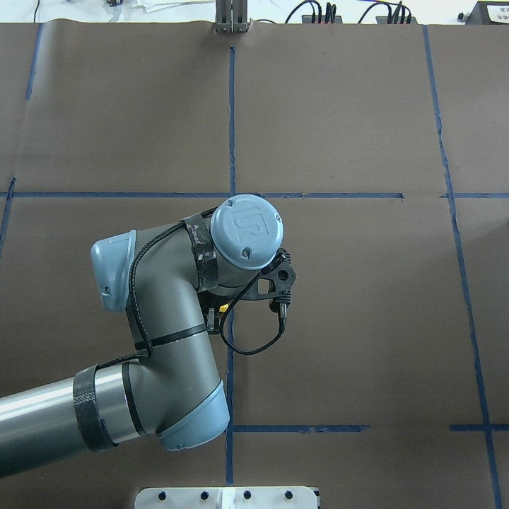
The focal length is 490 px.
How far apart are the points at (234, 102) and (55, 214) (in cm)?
40.1
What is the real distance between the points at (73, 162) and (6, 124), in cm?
15.7
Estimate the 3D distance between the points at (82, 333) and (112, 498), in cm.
25.4
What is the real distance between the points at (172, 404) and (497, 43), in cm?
100.0
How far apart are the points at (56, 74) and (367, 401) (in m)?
0.84
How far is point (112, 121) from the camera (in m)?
0.95
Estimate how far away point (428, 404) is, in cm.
77.3
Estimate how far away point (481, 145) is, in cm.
93.8
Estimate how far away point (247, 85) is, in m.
0.98
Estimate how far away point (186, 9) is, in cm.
119.8
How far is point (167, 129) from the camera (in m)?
0.95
